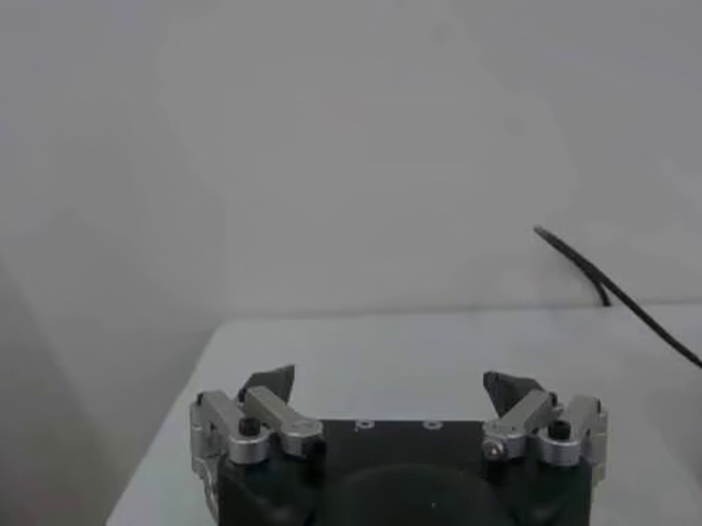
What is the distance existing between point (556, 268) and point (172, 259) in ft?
1.390

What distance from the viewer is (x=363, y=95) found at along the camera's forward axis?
44.6cm

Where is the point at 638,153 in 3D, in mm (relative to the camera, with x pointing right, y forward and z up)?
(291, 464, 111)

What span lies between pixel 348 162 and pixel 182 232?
19.1 centimetres

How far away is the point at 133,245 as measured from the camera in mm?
509

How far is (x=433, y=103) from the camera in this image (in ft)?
1.472

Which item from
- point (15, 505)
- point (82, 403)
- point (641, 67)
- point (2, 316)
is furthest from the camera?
point (15, 505)

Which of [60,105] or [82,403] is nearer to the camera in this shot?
[60,105]

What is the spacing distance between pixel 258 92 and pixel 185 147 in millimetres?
92

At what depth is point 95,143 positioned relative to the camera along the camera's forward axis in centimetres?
46.7

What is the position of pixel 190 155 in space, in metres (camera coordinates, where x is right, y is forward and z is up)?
(-0.159, 0.471, 0.107)

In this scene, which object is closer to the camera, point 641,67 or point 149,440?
point 641,67

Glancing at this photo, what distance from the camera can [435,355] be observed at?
0.466 meters

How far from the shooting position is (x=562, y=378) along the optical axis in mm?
425

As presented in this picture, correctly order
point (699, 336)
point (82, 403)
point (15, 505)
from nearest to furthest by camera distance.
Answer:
point (699, 336), point (82, 403), point (15, 505)

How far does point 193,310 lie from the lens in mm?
541

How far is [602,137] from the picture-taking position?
458 millimetres

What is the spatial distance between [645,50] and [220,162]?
1.377 ft

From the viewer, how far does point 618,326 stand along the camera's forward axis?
493mm

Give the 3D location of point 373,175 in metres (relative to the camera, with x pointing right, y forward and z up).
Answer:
(0.024, 0.477, 0.089)

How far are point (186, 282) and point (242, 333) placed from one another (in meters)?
0.085

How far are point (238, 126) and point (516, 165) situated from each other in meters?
0.279

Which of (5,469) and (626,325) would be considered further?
(5,469)
